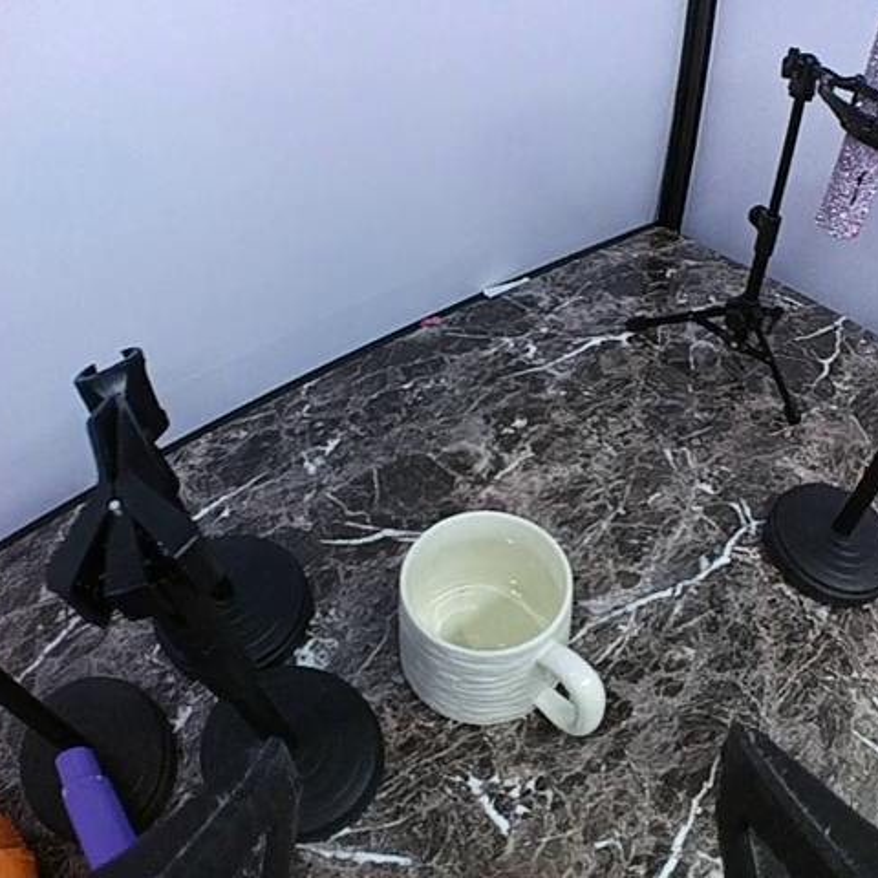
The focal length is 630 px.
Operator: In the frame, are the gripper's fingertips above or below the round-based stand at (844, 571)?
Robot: below
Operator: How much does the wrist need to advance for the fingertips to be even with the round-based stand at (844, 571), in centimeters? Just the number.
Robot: 26.5
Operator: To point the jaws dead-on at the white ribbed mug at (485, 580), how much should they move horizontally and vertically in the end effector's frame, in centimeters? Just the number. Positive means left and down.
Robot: 0.9, 13.9
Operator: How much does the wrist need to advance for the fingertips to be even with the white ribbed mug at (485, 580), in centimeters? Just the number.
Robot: 24.3
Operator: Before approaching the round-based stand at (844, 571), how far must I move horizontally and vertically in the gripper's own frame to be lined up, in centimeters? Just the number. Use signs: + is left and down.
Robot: -24.8, 16.0
